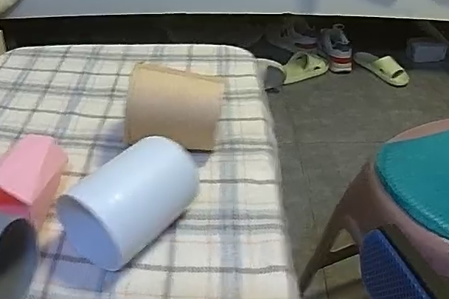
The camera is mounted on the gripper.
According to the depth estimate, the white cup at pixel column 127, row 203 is 31 cm from the camera.
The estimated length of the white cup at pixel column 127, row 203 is 12 cm.
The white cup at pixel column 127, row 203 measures 7 cm across.
